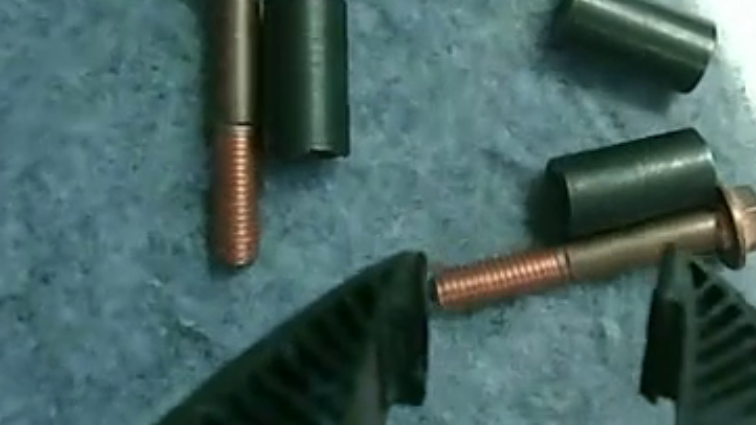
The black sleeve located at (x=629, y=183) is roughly 1.8 cm across.
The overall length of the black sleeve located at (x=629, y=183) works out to 3.6 cm.
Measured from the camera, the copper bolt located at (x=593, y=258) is 20.6 cm away.
